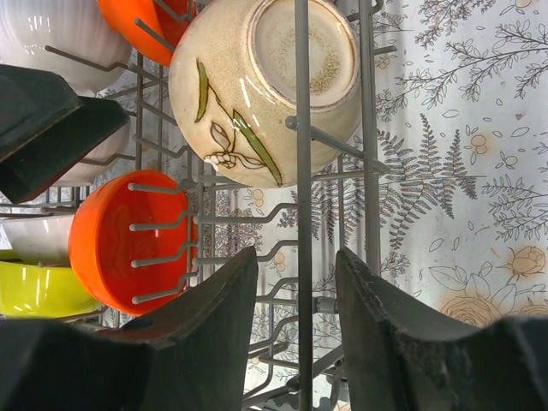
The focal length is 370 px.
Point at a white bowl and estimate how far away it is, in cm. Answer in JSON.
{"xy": [38, 235], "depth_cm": 29.2}
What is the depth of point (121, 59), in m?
0.34
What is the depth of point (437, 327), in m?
0.07
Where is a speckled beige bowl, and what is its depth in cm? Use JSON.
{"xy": [231, 66], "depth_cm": 16.9}
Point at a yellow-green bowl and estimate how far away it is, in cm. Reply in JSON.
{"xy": [25, 290], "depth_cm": 28.6}
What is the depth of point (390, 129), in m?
0.28
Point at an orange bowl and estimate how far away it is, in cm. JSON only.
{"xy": [105, 246], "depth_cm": 24.6}
